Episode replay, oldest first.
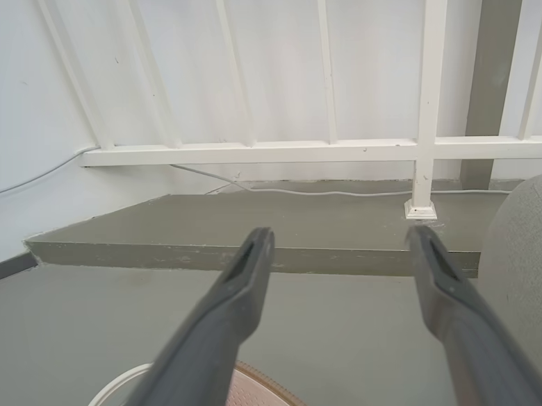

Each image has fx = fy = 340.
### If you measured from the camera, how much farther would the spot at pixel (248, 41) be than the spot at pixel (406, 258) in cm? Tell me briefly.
by 24.4 cm

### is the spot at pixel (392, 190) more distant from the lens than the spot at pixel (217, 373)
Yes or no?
yes

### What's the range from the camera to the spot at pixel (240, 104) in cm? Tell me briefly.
Maybe 75.3 cm.

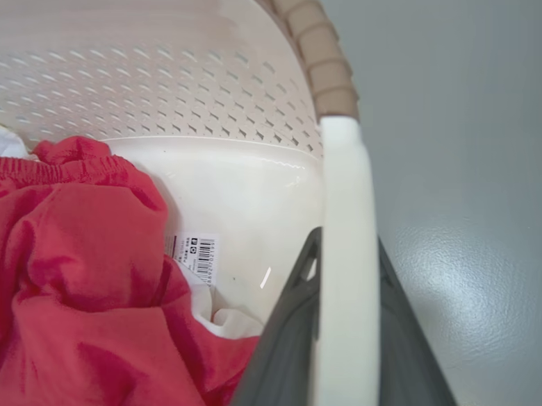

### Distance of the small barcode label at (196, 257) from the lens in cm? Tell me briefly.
It's roughly 22.6 cm from the lens.

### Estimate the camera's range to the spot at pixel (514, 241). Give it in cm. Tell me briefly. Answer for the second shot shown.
The depth is 17.5 cm.

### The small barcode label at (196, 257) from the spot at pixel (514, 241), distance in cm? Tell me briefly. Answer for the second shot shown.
Just about 19.3 cm.

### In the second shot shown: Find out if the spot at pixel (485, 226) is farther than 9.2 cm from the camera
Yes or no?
yes

